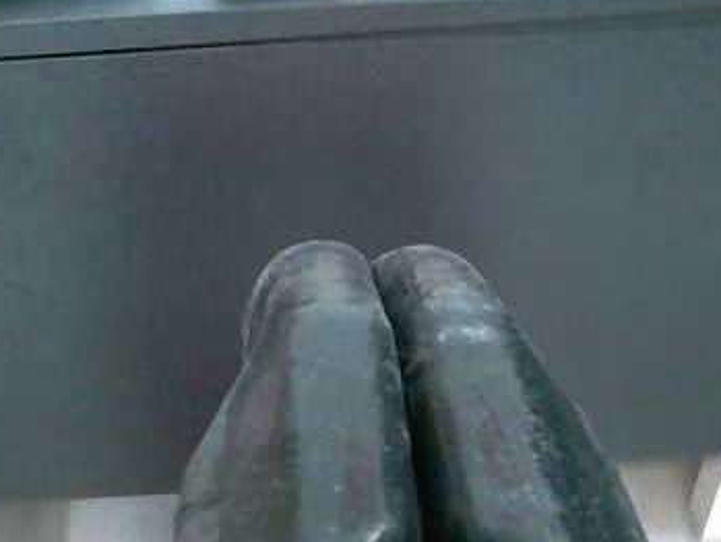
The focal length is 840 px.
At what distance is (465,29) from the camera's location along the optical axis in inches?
15.69

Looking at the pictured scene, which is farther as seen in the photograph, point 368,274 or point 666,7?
point 666,7

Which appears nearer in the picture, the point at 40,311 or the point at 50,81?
the point at 50,81

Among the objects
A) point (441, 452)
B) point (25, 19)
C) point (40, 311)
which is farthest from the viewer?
point (40, 311)

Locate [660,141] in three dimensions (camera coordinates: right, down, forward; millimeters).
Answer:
(151, -65, 429)

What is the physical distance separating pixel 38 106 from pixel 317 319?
1.224 ft

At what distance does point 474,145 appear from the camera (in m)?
0.425

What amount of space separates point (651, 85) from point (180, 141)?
233 millimetres

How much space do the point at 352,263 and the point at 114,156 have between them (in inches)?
14.07

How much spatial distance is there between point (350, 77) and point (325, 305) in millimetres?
344

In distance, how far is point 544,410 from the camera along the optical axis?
0.211ft

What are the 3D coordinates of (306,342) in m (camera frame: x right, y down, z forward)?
(-0.004, 0.006, 0.067)

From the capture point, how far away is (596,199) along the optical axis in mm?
445

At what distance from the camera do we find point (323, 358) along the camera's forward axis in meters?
0.065

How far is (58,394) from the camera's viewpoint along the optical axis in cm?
49.4

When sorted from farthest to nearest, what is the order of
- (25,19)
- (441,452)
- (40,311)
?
(40,311), (25,19), (441,452)

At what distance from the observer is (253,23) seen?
0.387 m

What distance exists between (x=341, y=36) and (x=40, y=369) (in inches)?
10.33

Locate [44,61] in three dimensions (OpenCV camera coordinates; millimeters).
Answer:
(-149, -98, 389)

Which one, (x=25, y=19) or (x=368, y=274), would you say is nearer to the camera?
(x=368, y=274)

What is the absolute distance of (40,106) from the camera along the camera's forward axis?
399 millimetres

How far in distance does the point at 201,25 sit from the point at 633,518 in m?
0.363

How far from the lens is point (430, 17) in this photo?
1.290 ft
